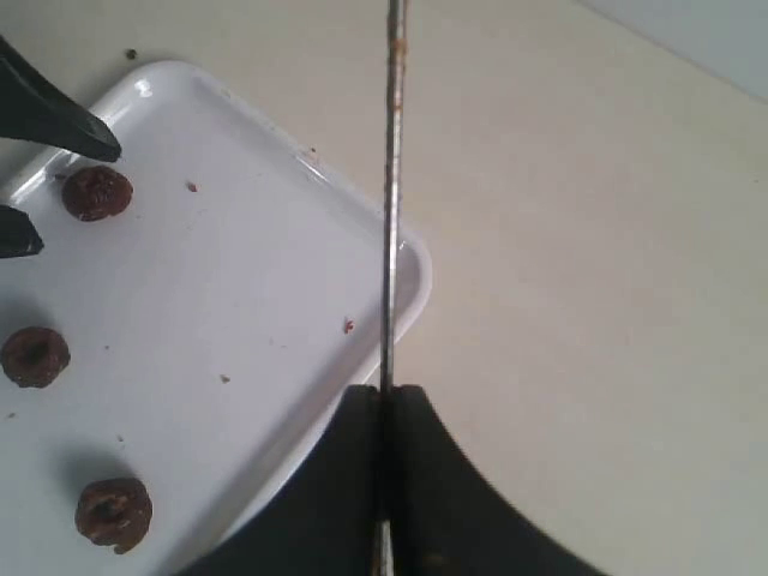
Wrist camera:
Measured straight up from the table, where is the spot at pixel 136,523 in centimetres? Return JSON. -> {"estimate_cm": 1.5}
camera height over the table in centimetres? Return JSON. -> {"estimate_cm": 27.5}
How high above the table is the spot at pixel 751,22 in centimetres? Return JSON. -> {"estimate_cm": 4.0}
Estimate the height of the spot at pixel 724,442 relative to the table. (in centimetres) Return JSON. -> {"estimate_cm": 0.0}
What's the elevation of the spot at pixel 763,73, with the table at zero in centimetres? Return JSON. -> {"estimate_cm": 1.5}
